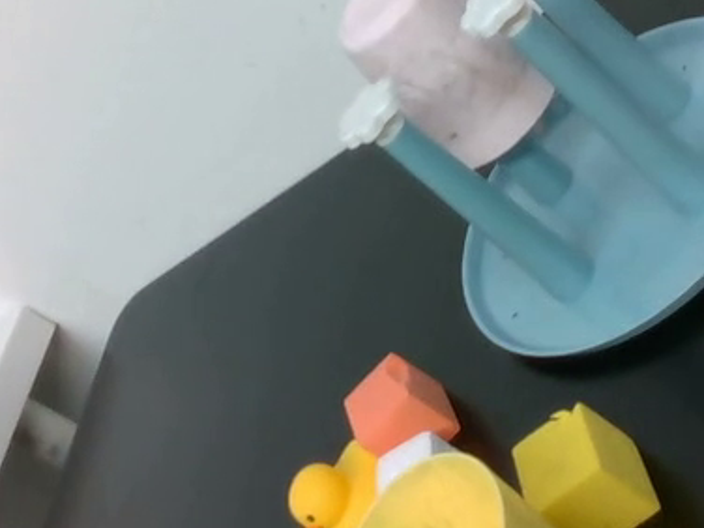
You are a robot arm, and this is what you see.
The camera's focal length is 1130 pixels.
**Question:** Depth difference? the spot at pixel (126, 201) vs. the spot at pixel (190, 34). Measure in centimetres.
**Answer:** 14

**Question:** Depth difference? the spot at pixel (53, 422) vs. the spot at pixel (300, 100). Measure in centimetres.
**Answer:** 16

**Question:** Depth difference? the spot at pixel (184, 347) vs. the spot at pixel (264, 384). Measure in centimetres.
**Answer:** 12

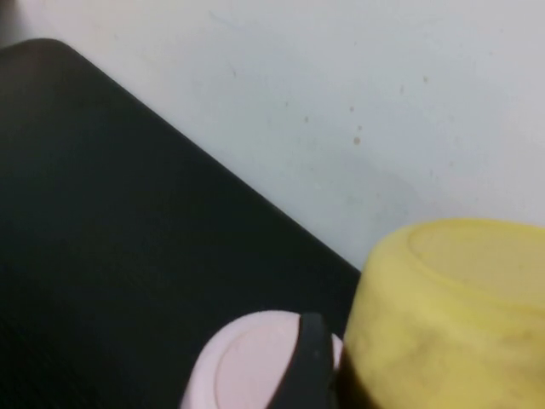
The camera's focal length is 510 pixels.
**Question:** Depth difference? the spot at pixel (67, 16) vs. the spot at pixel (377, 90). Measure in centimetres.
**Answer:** 22

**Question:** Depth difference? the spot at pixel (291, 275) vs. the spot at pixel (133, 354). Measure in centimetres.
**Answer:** 6

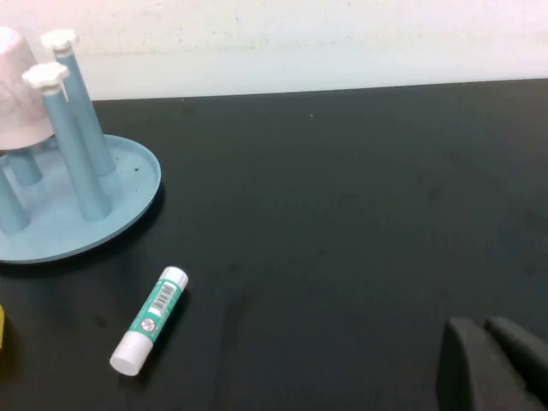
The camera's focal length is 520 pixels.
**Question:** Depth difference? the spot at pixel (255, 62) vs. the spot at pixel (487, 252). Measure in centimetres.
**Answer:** 22

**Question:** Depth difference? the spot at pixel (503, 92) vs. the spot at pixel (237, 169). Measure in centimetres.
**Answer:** 10

